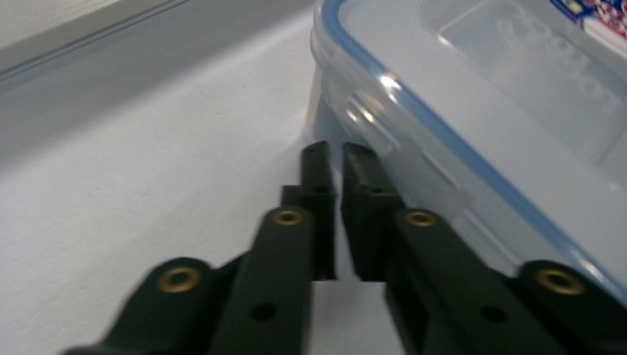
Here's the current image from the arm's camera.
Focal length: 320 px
> The container at (475, 111) — depth, in centimeters? Use a full sentence.
The distance between the lens and the container at (475, 111) is 17.5 centimetres.
> Pick the farther one: the spot at pixel (552, 73) or the spot at pixel (204, 256). Use a full sentence.
In this photo, of the spot at pixel (552, 73) and the spot at pixel (204, 256), the more distant one is the spot at pixel (552, 73).
> Report the depth value at the spot at pixel (53, 102). [centimeters] Use a full sentence.
The distance from the camera to the spot at pixel (53, 102) comes out to 14.1 centimetres.
> Distance of the spot at pixel (121, 225) from the lens, in centimeters? Use a full sentence.
In this image, the depth of the spot at pixel (121, 225) is roughly 12.5 centimetres.
> Is the spot at pixel (468, 95) less than 8 centimetres out from the lens?
No.
> What's the z-distance of the spot at pixel (14, 219) from the camera, in centimeters? Use a full sentence.
The spot at pixel (14, 219) sits 12.0 centimetres from the camera.
